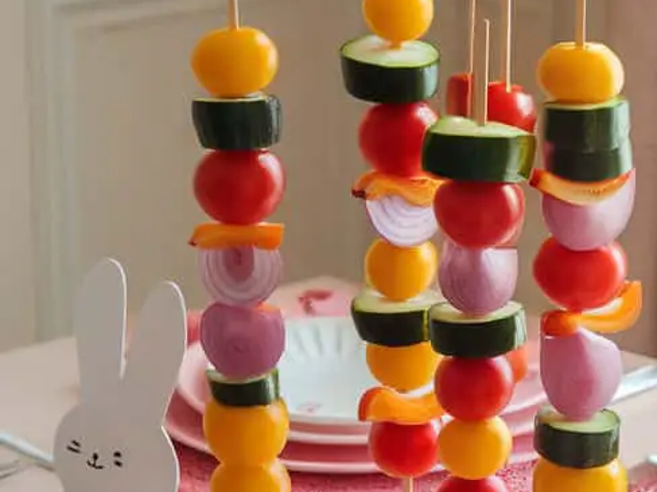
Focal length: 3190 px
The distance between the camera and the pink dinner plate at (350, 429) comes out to 2.22 meters.
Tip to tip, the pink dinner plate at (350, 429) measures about 0.26 meters.
